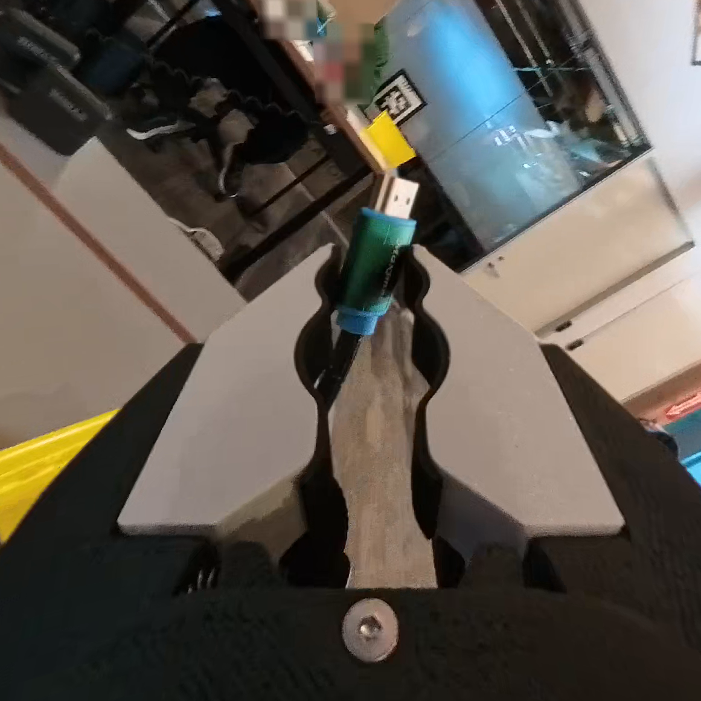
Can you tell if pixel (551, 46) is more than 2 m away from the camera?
Yes
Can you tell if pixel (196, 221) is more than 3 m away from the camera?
No
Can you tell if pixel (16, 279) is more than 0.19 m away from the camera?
Yes
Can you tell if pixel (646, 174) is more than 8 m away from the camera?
No
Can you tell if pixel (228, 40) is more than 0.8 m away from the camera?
Yes
